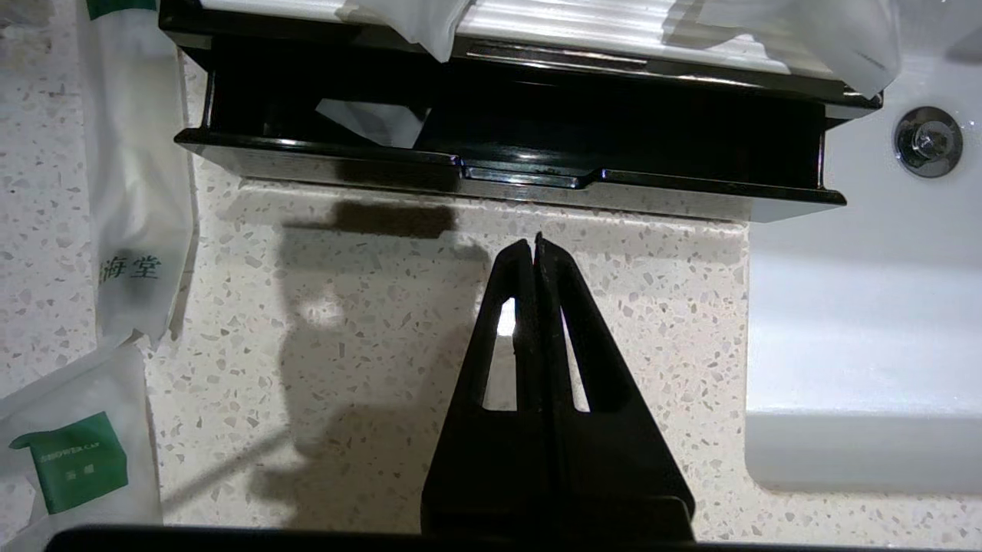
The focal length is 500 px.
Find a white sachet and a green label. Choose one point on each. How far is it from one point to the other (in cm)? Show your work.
White sachet: at (376, 123), depth ~ 19.2 cm
Green label: at (73, 460), depth ~ 16.0 cm
Difference in the image plane ~ 15.0 cm
Depth difference = 19.2 - 16.0 = 3.2 cm
Total distance = sqrt(difference in the image plane**2 + depth difference**2) = sqrt(15.0**2 + 3.2**2) = 15.3 cm
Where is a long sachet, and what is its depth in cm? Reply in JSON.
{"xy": [134, 176], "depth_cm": 18.6}
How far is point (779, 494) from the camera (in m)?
0.214
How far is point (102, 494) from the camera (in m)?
0.165
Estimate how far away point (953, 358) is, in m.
0.372
